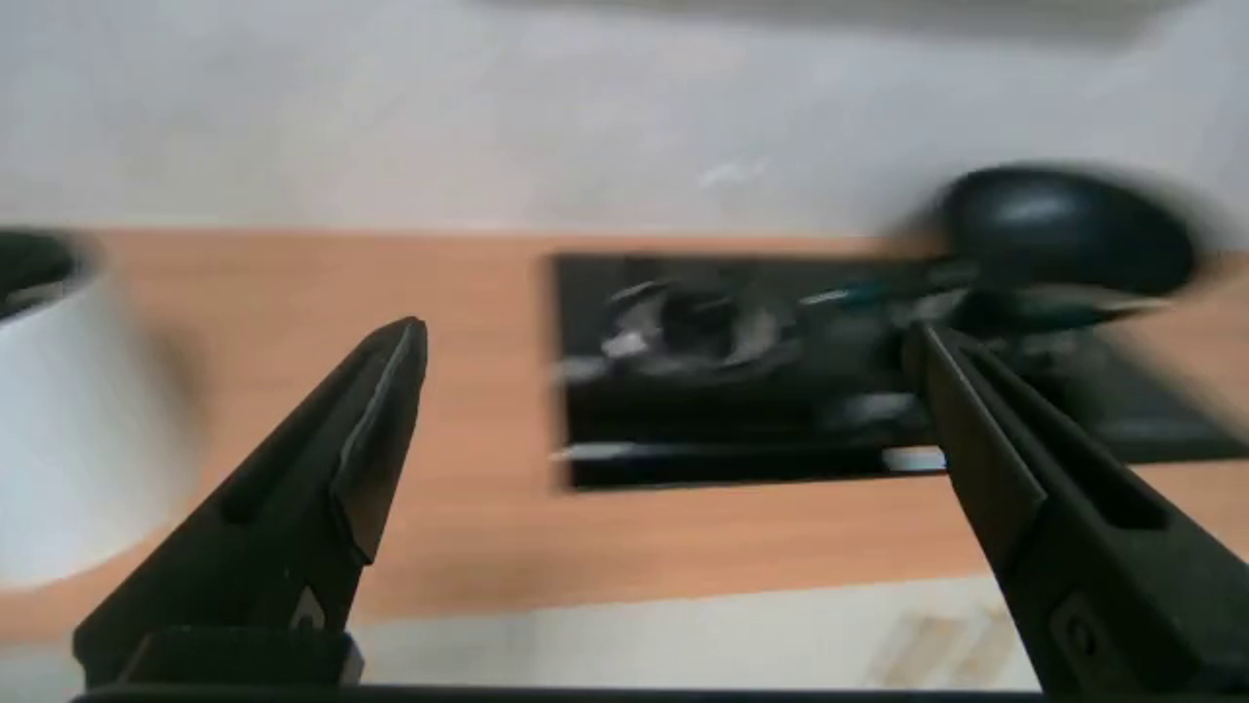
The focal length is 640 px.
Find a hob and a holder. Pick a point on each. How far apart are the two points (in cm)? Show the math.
Hob: at (840, 381), depth ≈ 63.9 cm
Holder: at (47, 430), depth ≈ 39.6 cm
Difference in the image plane ≈ 57.9 cm
Depth difference = 63.9 - 39.6 = 24.3 cm
Straight-line distance = √(difference in the image plane² + depth difference²) = √(57.9² + 24.3²) = 62.8 cm
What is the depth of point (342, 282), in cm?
71.2
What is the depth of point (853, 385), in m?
0.636
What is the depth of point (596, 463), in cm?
53.1
